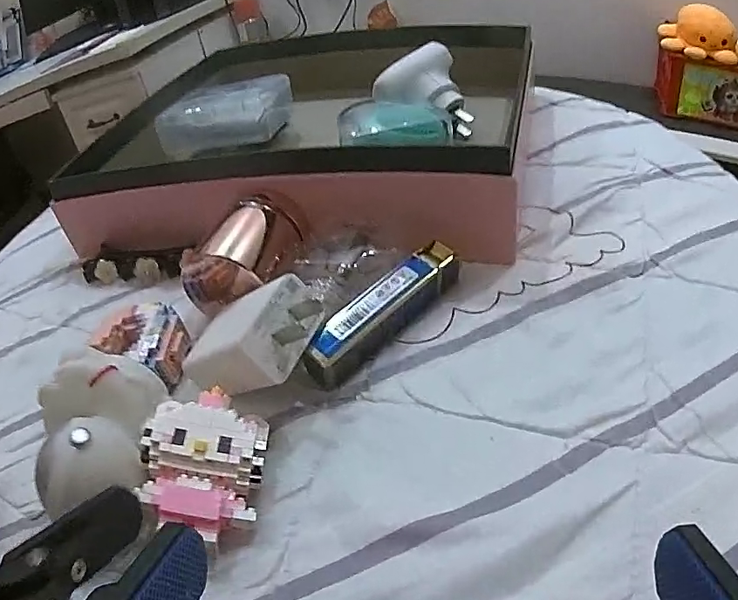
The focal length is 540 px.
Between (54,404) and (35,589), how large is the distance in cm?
9.0

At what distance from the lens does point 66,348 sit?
25.8 centimetres

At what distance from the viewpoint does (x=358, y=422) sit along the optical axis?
0.191 m

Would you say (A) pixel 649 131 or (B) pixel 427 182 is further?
(A) pixel 649 131

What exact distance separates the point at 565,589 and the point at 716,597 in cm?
7.0

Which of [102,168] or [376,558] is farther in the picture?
[102,168]

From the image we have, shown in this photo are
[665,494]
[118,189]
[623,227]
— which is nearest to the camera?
[665,494]

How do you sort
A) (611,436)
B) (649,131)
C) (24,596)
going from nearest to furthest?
(24,596) < (611,436) < (649,131)

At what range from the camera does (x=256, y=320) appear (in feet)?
0.613

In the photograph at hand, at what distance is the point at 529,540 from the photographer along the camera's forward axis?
0.144m

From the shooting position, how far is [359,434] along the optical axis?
18.7 cm

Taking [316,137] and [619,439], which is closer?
[619,439]

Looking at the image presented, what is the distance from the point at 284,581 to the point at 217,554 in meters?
0.027

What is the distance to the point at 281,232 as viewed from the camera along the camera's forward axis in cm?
24.8

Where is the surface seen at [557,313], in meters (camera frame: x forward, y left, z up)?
(0.216, -0.079, -0.004)

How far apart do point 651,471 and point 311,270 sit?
6.41 inches

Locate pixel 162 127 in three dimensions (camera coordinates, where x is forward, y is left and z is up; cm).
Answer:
(36.0, 15.1, 12.8)

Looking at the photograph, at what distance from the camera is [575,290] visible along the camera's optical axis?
224 mm

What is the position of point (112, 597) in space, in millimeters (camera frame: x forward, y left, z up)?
(75, 46, -49)

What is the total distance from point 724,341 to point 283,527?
186mm

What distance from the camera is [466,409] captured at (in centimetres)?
18.7

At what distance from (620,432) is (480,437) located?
50 millimetres

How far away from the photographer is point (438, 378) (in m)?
0.200
